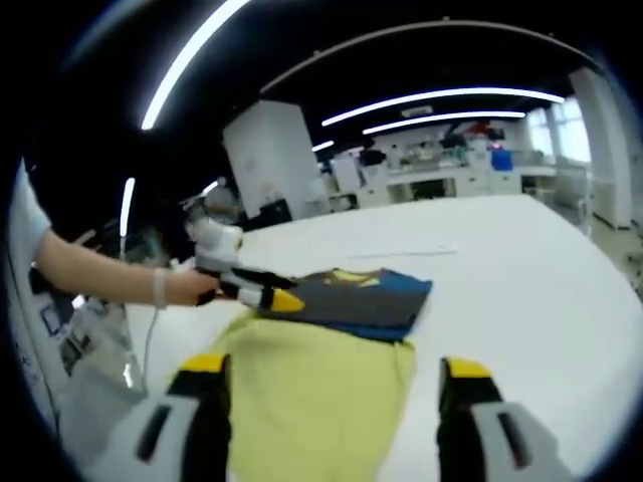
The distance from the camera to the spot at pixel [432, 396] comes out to 6.4 inches.
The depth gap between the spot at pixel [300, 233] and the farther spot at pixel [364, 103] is 109.1 inches.
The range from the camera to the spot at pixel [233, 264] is 11.6 inches.
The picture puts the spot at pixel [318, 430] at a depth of 6.4 inches.
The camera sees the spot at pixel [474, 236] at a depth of 17.8 inches.
